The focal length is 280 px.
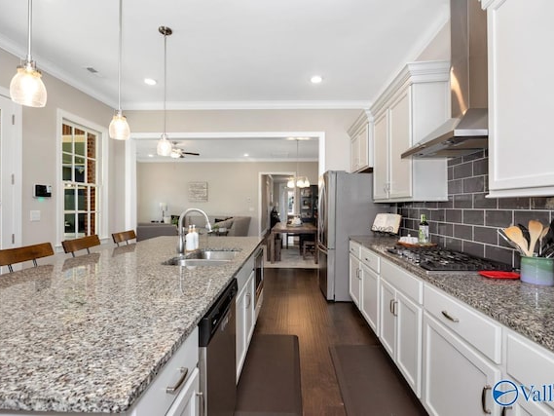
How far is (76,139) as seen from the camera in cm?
366

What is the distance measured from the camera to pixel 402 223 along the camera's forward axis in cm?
314

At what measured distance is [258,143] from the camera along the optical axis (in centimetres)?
632

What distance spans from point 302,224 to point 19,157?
5.15 meters

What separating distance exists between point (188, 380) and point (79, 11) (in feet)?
9.21

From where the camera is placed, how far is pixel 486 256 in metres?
1.77

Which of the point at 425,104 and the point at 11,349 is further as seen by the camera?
the point at 425,104

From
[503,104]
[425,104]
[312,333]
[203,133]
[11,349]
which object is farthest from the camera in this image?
[203,133]

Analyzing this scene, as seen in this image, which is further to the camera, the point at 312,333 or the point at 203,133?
the point at 203,133

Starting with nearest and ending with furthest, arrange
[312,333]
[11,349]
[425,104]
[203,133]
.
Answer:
1. [11,349]
2. [425,104]
3. [312,333]
4. [203,133]

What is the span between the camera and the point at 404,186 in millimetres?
2409

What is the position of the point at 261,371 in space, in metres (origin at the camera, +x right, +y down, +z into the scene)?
(-0.11, 1.20, 2.05)

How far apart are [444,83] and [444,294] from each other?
165 cm

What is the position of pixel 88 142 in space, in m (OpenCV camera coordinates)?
(-2.58, -0.89, 3.86)

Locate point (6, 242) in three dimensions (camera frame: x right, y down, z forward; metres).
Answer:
(-2.55, 0.32, 2.68)

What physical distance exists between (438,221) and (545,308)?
1.48 m

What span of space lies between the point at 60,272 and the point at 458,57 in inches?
105

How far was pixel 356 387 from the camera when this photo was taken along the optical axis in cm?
186

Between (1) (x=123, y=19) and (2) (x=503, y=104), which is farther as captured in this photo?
(1) (x=123, y=19)

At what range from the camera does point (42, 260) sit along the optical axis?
117 inches

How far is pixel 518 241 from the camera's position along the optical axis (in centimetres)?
128

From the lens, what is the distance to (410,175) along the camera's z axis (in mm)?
2292

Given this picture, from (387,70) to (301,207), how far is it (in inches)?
214
